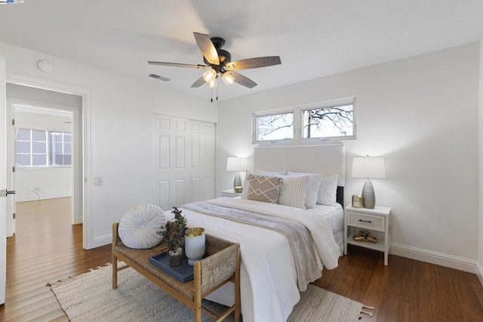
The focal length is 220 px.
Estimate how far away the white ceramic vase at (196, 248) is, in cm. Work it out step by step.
Edge pixels: (192, 227), (192, 265)
True span ~ 28.9 cm
Span in the image = 265 - 227 = 38 px
Depth = focal length * true span / span in the image = 220 * 28.9 / 38 = 167.3 cm
